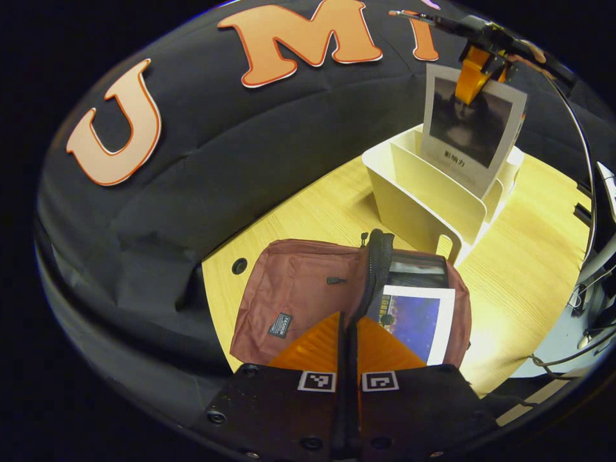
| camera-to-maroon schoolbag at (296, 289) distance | 14 inches |
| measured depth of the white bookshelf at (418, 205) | 11 inches |
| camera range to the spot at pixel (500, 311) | 9 inches |
